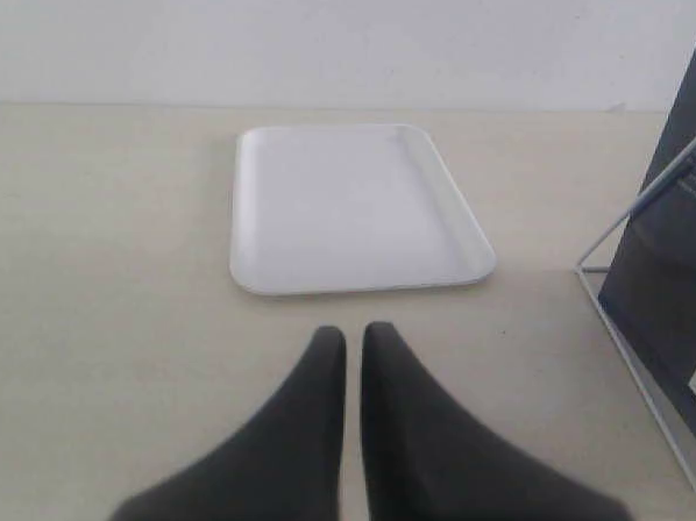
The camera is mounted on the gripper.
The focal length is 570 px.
What distance is the tray at <350, 207> from the camera at?
493 mm
What distance is the spot at pixel <657, 128> from the camera at?
653 mm
What distance is the spot at pixel <474, 178> from the camera at?
547 mm
What distance is the spot at pixel <542, 65> from the camera at?
644 mm
What distance is the spot at pixel <94, 194> from the camera at?
504 mm
What distance is the spot at pixel <551, 193> from the camera at?
528 mm
Which is nearer to the camera, would you say: the spot at pixel <660, 92> or the spot at pixel <51, 394>?
the spot at pixel <51, 394>
